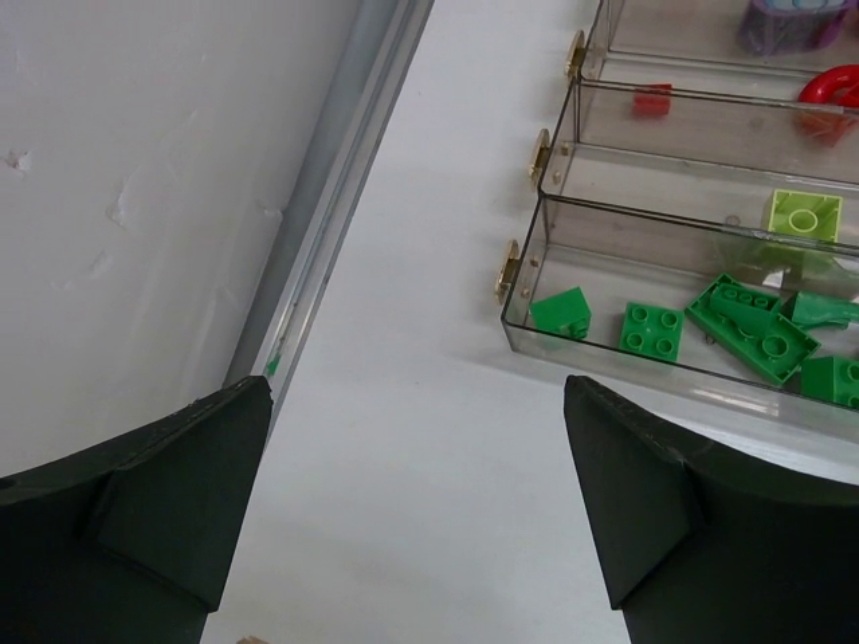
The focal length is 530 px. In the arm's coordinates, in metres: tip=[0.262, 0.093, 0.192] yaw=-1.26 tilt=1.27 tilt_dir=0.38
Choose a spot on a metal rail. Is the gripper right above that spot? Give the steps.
Metal rail: pixel (337, 201)
Spot straight below the gripper: (492, 463)
Error right in the image ≈ -0.116 m
Error up in the image ≈ 0.209 m
Image right, in the arm's axes = (cos(yaw), sin(yaw)) = (cos(-1.26), sin(-1.26)) = (0.306, -0.952)
Image up, in the arm's axes = (-sin(yaw), cos(yaw)) = (0.952, 0.306)
Move = error right × image right + error up × image up = -0.116 × (0.306, -0.952) + 0.209 × (0.952, 0.306) = (0.163, 0.174) m
Target = tip + move = (0.262, 0.093) + (0.163, 0.174) = (0.425, 0.267) m
Distance to move = √(0.163² + 0.174²) = 0.238 m
Lined up (within 0.02 m)? 0.238 ≥ 0.02, so no
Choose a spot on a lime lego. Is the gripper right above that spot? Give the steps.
Lime lego: pixel (804, 216)
Spot straight below the gripper: (492, 463)
Error right in the image ≈ 0.178 m
Error up in the image ≈ 0.116 m
Image right, in the arm's axes = (cos(yaw), sin(yaw)) = (cos(-1.26), sin(-1.26)) = (0.306, -0.952)
Image up, in the arm's axes = (-sin(yaw), cos(yaw)) = (0.952, 0.306)
Move = error right × image right + error up × image up = 0.178 × (0.306, -0.952) + 0.116 × (0.952, 0.306) = (0.165, -0.134) m
Target = tip + move = (0.262, 0.093) + (0.165, -0.134) = (0.427, -0.041) m
Distance to move = √(0.165² + (-0.134)²) = 0.213 m
Lined up (within 0.02 m)? 0.213 ≥ 0.02, so no
